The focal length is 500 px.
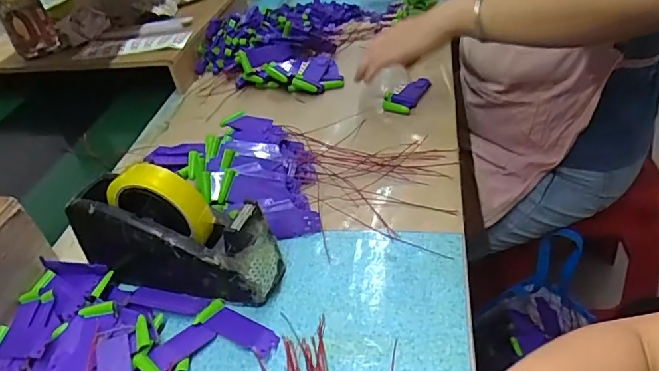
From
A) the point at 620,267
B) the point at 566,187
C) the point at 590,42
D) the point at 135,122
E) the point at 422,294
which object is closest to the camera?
the point at 422,294

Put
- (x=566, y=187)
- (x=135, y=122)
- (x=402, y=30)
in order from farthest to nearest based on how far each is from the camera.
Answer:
(x=135, y=122) > (x=566, y=187) > (x=402, y=30)

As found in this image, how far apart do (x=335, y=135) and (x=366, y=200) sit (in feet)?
0.430

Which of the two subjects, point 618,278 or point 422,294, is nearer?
point 422,294

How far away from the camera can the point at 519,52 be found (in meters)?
0.661

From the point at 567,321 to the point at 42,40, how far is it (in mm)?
1037

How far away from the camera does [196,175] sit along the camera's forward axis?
558mm

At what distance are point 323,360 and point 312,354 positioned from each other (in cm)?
1.0

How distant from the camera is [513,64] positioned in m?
0.717

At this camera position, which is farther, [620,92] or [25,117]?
[25,117]

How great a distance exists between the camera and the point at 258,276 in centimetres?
42.9

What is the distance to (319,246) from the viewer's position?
1.631 feet

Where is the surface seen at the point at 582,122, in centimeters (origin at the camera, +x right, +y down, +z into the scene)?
(36.3, -9.1, 71.3)

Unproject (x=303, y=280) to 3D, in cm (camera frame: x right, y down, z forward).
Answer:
(-2.5, 8.9, 46.9)

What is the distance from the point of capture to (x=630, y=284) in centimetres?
95.6

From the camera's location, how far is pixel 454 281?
17.45 inches

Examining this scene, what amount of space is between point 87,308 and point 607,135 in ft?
2.343

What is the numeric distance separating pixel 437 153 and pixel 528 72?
24.5 centimetres

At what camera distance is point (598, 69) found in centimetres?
66.1

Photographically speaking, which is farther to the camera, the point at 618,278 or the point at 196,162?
the point at 618,278

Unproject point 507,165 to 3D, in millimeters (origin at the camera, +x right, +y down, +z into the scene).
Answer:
(287, -33, 801)

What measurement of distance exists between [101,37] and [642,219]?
1033 mm

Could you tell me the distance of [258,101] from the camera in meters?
0.773
